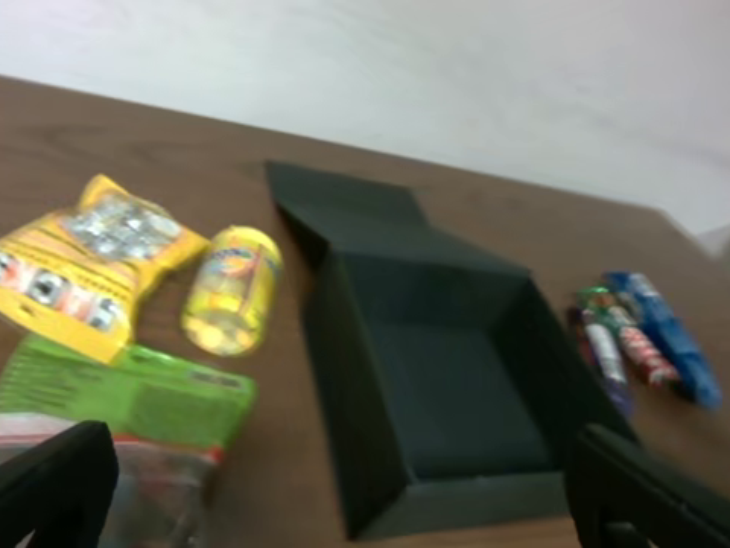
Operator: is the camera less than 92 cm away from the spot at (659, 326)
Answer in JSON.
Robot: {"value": true}
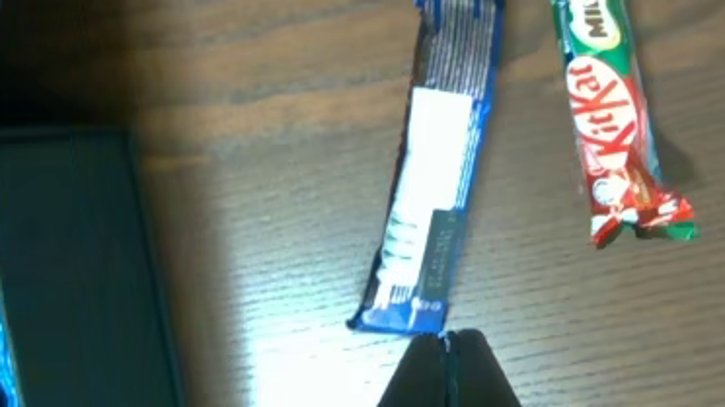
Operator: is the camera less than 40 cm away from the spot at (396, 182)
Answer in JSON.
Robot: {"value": true}
